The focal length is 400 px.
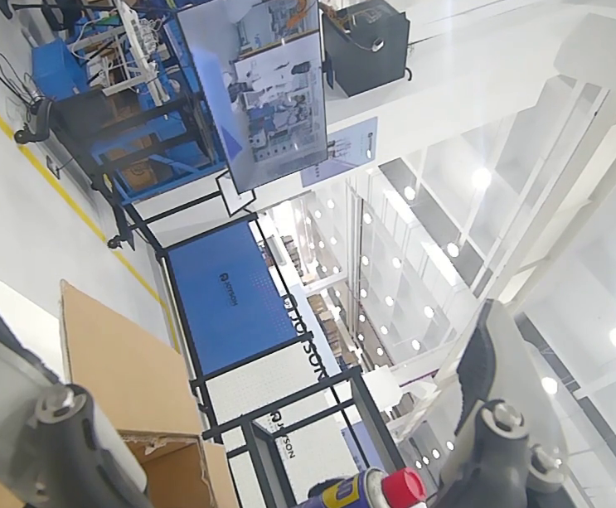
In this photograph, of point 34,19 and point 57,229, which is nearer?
point 57,229

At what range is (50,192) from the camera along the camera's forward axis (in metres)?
2.246

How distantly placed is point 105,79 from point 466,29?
3503mm

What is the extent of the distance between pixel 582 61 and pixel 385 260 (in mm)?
4088

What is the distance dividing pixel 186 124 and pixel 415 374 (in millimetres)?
6356

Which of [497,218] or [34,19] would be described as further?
[497,218]

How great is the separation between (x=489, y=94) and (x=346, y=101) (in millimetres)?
1677

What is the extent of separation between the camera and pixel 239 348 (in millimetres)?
3515

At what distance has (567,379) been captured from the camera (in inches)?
324.05

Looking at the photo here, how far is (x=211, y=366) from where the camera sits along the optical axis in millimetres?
3442

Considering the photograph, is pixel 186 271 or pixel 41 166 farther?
pixel 186 271

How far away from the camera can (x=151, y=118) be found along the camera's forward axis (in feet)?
8.817

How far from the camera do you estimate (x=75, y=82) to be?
2817 millimetres

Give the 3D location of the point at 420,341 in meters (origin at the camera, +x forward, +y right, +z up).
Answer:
(7.677, 2.190, -1.707)

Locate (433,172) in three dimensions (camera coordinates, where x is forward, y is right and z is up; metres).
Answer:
(7.335, 2.244, 1.450)

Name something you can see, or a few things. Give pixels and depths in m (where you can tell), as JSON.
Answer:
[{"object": "spray can", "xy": [339, 507]}, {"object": "box", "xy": [117, 375], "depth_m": 0.338}]

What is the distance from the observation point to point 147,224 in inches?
137.41

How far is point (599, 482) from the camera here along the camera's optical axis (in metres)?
7.375
